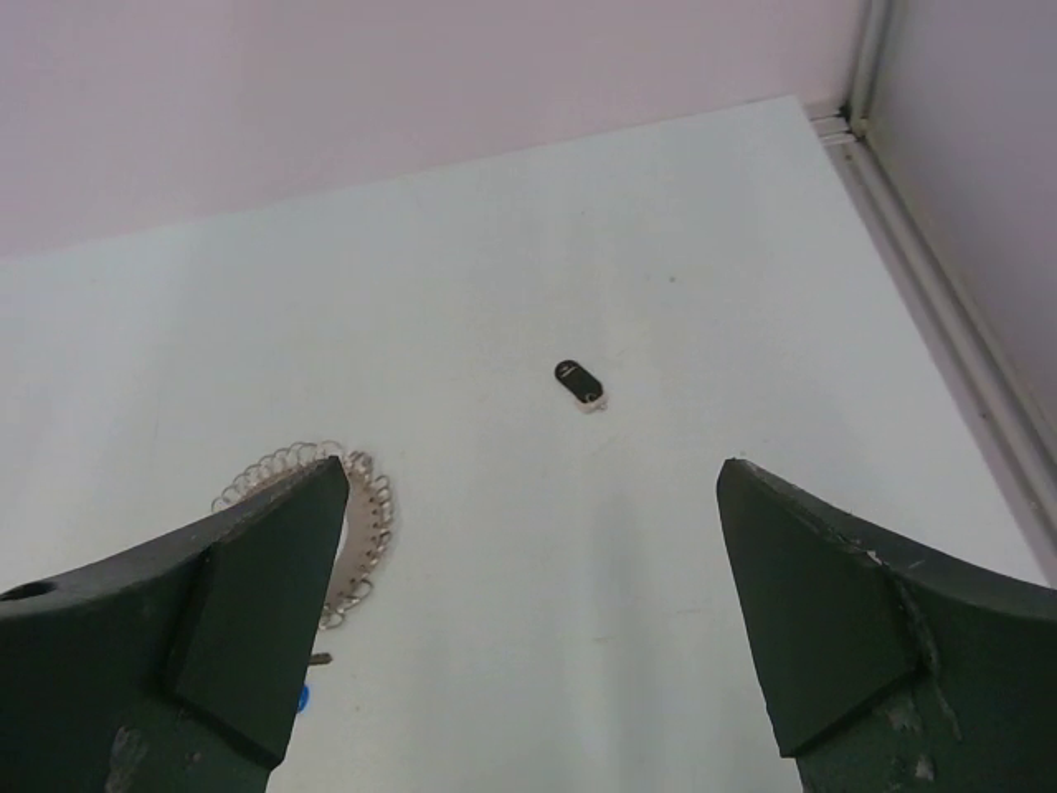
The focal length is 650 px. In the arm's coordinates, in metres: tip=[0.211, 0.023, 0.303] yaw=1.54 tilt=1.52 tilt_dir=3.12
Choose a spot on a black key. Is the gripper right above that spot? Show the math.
Black key: at (578, 380)
Spot straight below the gripper: (642, 714)
Gap right in the image: about -0.025 m
Gap up in the image: about 0.242 m
Image right, in the arm's axes = (cos(yaw), sin(yaw)) = (cos(1.54), sin(1.54)) = (0.031, 1.000)
Image up, in the arm's axes = (-sin(yaw), cos(yaw)) = (-1.000, 0.031)
Move = gap right * image right + gap up * image up = -0.025 * (0.031, 1.000) + 0.242 * (-1.000, 0.031) = (-0.243, -0.017) m
Target = tip + move = (0.211, 0.023) + (-0.243, -0.017) = (-0.032, 0.006) m
Length of the move = sqrt((-0.243)^2 + (-0.017)^2) = 0.244 m
Lined up (within 0.02 m)? 0.244 >= 0.02, so no
